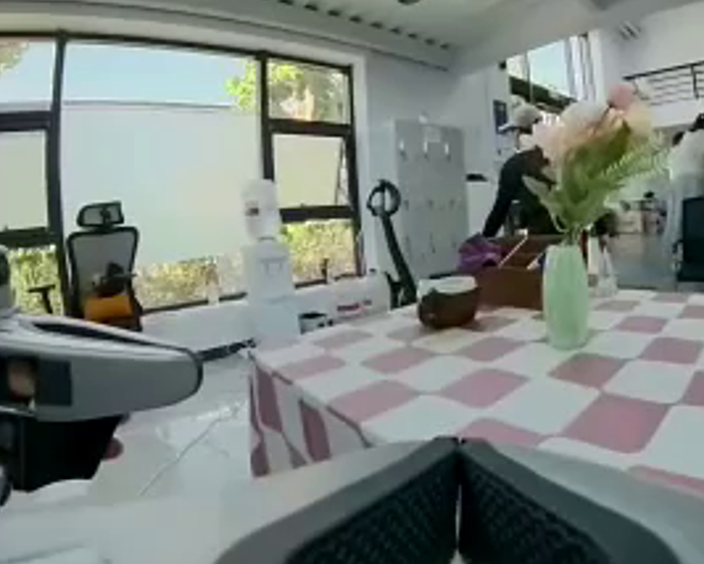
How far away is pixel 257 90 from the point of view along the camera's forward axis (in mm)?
3479

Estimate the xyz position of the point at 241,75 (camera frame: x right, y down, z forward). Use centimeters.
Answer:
(-107.0, -182.6, 340.3)

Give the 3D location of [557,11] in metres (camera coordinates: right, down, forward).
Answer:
(1.790, -2.537, 2.854)

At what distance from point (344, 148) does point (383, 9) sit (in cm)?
141.1

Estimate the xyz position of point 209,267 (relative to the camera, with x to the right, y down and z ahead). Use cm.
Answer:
(-121.5, -11.2, 346.3)

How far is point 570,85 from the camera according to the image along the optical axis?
194.21 inches

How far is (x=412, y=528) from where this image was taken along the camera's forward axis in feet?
0.276

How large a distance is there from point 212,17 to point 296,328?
8.546ft

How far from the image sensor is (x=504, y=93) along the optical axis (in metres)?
4.468

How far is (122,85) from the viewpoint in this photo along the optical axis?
2.938 metres

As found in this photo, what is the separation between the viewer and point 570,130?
380 millimetres

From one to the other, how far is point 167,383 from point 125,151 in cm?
348.7

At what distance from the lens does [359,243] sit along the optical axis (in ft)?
13.239

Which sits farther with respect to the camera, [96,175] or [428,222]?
[428,222]

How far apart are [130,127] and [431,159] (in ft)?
8.437

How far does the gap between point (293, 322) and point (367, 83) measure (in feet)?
7.796

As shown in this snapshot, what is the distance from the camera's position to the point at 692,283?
7.362 ft

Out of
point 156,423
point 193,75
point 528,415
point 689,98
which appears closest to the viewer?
point 528,415

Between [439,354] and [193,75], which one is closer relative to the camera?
[439,354]

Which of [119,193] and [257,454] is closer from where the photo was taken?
[257,454]

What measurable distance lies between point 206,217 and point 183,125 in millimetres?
795

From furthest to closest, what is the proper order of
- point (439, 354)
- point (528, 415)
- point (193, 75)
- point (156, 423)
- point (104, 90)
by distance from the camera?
point (193, 75) > point (104, 90) > point (156, 423) > point (439, 354) > point (528, 415)

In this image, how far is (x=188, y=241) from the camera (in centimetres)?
336.1
